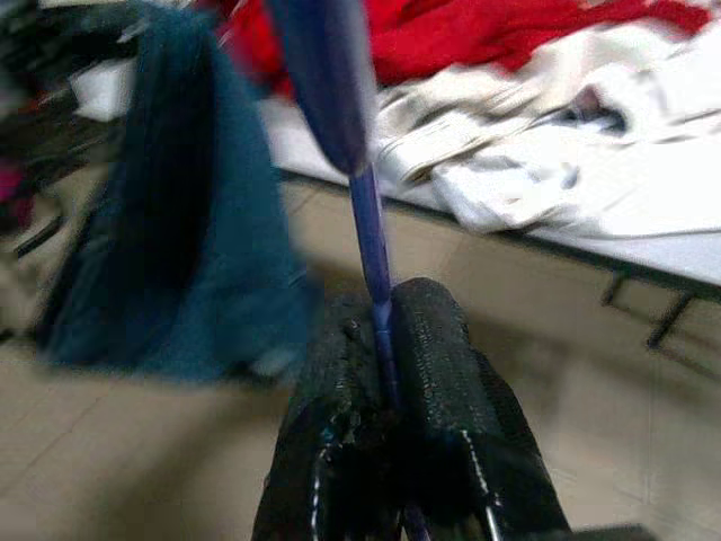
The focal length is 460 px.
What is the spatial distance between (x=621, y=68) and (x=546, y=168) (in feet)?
0.54

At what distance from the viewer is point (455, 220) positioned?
329 millimetres

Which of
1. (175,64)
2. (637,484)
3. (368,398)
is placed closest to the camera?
(368,398)

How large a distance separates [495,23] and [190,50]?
0.29 metres

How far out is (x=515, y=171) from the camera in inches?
13.22

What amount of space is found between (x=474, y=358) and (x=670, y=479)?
1.03 metres

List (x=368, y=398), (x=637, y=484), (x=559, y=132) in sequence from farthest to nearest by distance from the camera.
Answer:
(x=637, y=484)
(x=559, y=132)
(x=368, y=398)

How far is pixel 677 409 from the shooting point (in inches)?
36.95

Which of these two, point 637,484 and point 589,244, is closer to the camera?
point 589,244

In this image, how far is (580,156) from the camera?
33.9 centimetres

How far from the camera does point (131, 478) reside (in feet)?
2.76

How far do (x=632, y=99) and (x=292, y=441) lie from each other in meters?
0.43

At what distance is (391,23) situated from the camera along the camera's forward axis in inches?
17.43

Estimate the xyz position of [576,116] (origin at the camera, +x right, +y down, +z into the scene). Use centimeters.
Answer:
(17.9, -12.4, 38.1)

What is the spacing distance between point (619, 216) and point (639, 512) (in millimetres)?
770

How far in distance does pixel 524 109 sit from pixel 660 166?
0.11 metres

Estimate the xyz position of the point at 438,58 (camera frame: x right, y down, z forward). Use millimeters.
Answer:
(66, -179, 394)

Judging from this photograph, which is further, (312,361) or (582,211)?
(582,211)

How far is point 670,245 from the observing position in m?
0.29

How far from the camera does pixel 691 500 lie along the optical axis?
825mm

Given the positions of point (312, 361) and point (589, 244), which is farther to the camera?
point (589, 244)

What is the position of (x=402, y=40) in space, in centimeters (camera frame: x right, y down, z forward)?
(3.7, -20.5, 41.4)

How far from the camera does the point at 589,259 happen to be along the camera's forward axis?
299mm
